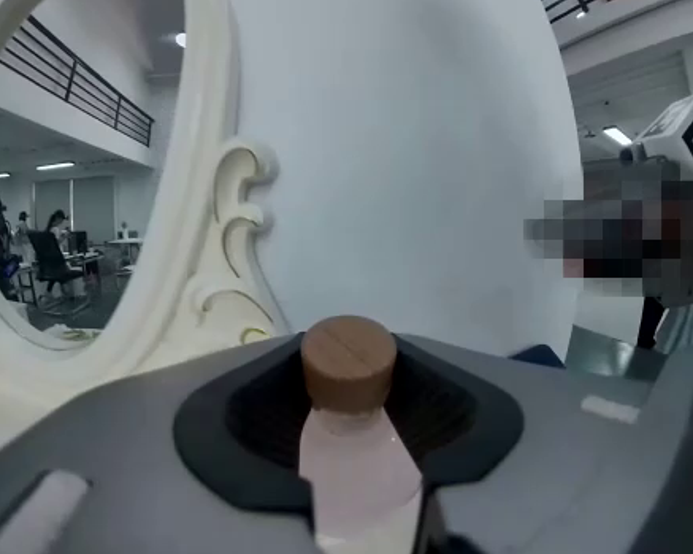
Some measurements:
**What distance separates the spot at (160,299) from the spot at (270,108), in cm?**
~22.0 cm

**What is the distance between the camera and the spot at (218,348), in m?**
~0.218 m

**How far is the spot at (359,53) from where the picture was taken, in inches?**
~8.5 in

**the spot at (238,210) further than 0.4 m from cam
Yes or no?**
No

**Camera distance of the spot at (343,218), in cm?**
~26.4 cm

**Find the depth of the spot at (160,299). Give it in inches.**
~7.2 in

